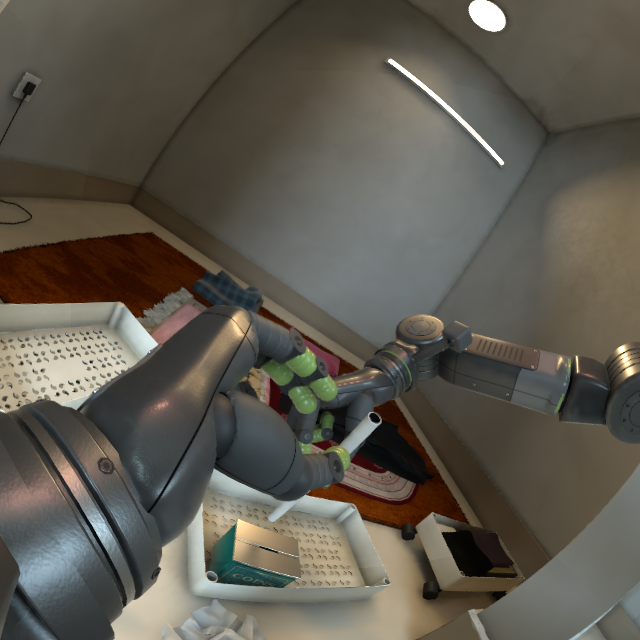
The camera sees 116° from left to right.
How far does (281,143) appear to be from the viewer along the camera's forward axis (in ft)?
6.010

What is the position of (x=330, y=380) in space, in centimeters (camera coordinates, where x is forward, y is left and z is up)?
(19.5, -0.7, -3.8)

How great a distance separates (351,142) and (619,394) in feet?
6.833

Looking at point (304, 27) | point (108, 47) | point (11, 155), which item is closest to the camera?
point (11, 155)

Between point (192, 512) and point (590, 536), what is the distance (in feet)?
1.796

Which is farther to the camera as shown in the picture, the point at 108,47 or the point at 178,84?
the point at 178,84

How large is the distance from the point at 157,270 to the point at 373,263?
1.415 m

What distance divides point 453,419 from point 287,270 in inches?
54.15

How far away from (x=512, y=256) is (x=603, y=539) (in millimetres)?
1900

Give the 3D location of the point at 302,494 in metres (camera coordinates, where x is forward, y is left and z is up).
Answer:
(0.115, 0.007, -0.071)

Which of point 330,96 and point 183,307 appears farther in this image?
point 330,96

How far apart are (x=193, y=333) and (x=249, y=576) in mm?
402

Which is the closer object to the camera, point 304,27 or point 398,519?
point 398,519

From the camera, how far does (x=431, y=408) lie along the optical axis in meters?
1.706

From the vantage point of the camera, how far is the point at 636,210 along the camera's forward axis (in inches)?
38.06

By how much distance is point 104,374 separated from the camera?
459mm

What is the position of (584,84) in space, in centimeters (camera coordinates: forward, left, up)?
(119.6, -182.6, 162.6)

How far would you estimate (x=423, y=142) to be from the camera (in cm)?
191.6

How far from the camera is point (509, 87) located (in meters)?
1.806

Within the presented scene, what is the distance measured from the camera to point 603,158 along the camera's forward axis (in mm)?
1279

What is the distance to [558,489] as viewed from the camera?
81.1 centimetres

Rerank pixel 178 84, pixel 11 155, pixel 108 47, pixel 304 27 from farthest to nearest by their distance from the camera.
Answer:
pixel 304 27 > pixel 178 84 > pixel 108 47 > pixel 11 155

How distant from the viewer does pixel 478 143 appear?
192.5cm
